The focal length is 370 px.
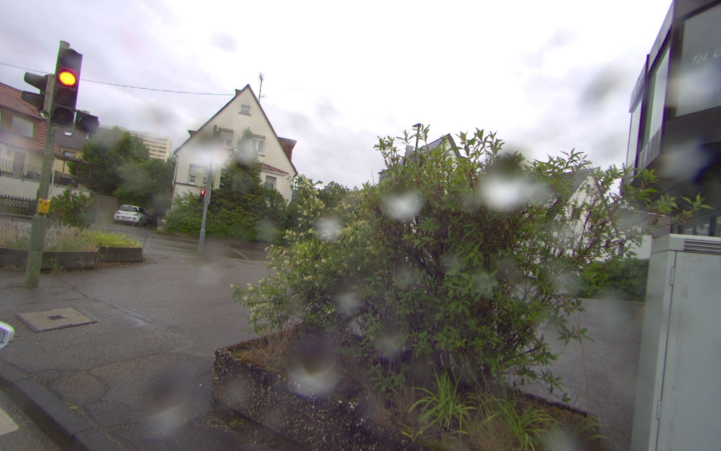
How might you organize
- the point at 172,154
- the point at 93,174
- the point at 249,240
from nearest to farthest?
the point at 249,240 < the point at 172,154 < the point at 93,174

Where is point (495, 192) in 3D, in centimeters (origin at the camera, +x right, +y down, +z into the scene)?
(74, -23, 206)

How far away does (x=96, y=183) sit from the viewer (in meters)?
36.5

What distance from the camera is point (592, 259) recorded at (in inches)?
86.8

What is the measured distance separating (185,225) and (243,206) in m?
3.74

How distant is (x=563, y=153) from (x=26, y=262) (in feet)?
26.7

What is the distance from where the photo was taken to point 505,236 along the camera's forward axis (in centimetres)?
207

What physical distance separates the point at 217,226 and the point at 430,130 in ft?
77.4

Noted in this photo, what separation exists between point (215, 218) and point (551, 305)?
24.3 metres

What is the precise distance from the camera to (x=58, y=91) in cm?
524

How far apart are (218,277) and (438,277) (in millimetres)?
6796

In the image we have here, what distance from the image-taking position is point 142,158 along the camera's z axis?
38.0m

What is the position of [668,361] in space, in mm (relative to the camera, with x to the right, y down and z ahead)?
(4289, 1697, 5185)

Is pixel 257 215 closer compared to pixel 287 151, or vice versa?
pixel 257 215

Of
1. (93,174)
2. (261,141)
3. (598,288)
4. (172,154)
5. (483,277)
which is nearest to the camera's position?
(483,277)

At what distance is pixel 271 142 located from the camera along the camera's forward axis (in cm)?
2786

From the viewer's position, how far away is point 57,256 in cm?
656

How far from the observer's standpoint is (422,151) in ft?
8.14

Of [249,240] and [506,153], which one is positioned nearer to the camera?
[506,153]

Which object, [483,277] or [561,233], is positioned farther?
[561,233]

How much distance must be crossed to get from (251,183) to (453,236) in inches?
947

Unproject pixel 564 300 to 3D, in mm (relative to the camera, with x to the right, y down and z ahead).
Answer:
(1244, 380, 2276)

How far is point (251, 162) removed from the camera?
25.7 metres
